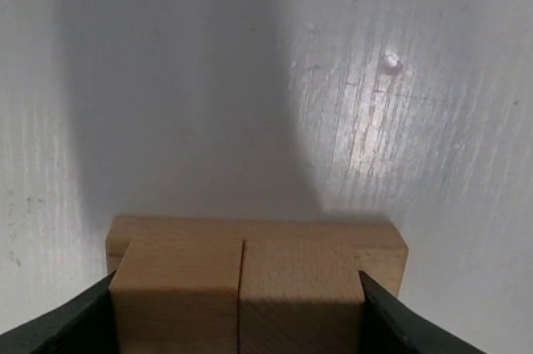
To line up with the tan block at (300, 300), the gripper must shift right.
